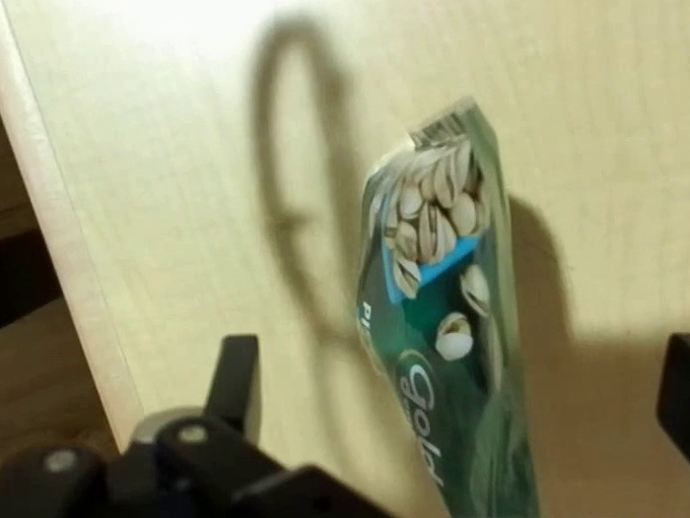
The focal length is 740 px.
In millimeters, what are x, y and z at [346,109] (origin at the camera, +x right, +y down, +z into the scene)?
(0, -67, 340)

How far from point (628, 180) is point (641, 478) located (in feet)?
0.477

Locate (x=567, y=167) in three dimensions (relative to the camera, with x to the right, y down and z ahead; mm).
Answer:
(100, -41, 339)

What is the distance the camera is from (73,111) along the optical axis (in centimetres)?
34.7

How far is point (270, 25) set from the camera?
33.6cm

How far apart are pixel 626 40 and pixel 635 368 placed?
0.488 feet

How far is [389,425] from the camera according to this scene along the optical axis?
365 millimetres

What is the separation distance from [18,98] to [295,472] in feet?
1.013

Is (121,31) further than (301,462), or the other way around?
(301,462)

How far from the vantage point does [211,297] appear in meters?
0.359

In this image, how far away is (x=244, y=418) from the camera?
0.409 ft

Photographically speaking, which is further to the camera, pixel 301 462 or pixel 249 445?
pixel 301 462

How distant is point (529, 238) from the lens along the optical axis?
34.5cm

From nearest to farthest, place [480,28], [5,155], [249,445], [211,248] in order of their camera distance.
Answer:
1. [249,445]
2. [480,28]
3. [211,248]
4. [5,155]

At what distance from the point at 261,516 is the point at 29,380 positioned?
122.7 cm

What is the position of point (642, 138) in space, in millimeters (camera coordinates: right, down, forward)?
(131, -53, 335)

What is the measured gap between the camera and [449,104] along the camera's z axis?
1.105 ft

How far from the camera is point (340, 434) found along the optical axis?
1.205ft

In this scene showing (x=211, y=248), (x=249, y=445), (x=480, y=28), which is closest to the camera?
(x=249, y=445)

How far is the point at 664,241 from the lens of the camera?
1.122ft

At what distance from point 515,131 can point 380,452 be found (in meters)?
0.167

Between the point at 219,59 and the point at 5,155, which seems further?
the point at 5,155
